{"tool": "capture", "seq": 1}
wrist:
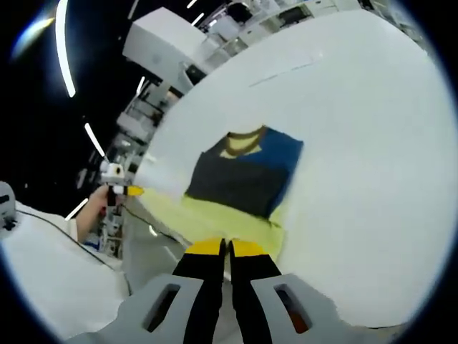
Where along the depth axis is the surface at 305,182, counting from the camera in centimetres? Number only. 22.1
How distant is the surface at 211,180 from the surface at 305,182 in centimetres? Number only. 23.8
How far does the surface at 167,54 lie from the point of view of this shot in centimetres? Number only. 214.0
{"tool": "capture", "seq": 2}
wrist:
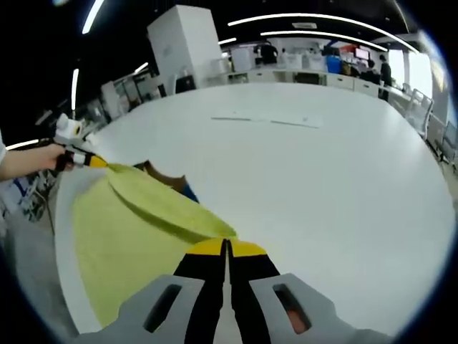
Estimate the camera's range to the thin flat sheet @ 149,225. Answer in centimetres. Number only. 16.4
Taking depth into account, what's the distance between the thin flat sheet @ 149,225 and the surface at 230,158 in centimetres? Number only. 16.3
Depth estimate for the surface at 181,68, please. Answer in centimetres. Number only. 237.2
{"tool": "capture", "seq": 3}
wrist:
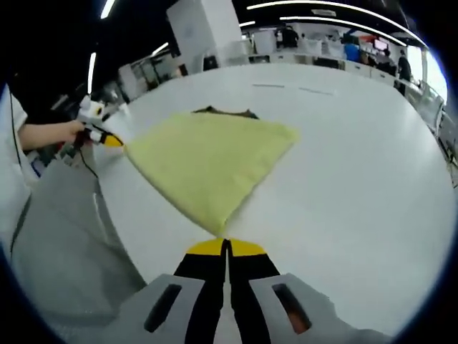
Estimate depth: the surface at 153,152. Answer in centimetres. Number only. 28.7
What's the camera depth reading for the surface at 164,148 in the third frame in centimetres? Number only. 28.7
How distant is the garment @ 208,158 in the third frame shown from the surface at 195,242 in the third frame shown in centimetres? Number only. 12.5
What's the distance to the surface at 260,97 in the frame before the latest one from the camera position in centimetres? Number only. 51.7
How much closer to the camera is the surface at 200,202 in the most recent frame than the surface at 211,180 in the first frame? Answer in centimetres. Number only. 21.7
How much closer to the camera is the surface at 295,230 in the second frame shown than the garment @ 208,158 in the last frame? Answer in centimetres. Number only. 9.4
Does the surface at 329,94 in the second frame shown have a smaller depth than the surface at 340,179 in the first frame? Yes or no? No.
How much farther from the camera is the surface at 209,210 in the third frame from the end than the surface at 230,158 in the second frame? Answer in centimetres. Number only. 9.8
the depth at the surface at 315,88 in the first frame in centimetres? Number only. 27.1
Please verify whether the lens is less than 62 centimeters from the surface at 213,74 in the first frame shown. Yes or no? No.
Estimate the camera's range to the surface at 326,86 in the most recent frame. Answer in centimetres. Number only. 37.4
